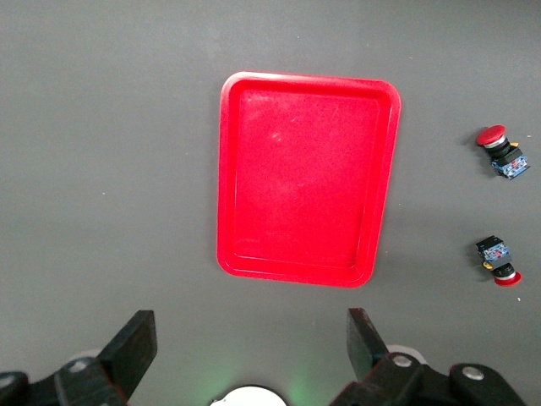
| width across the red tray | 10.5 inches |
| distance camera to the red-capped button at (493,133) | 18.6 inches |
